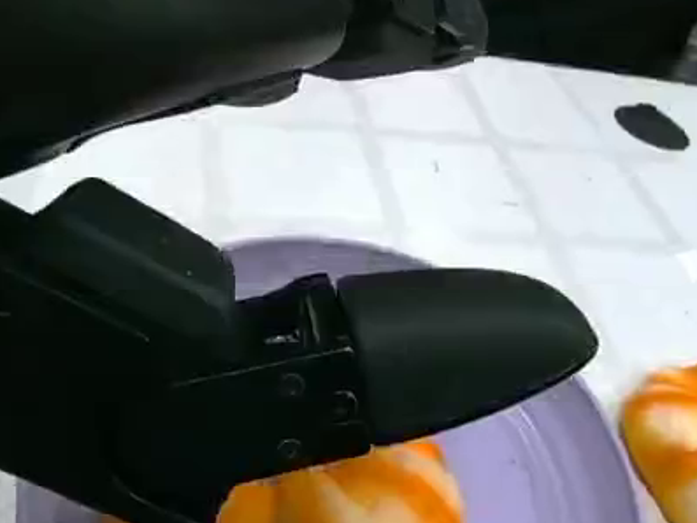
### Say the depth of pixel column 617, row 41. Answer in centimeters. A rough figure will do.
78 centimeters or so.

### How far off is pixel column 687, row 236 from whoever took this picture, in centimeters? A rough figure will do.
41 centimeters or so.

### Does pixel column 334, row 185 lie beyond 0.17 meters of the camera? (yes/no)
Yes.

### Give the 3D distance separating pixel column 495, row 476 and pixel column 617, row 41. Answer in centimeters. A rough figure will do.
Roughly 68 centimeters in a straight line.

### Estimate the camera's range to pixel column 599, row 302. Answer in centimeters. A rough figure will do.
About 35 centimeters.

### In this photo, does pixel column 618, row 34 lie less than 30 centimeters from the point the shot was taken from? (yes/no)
No.

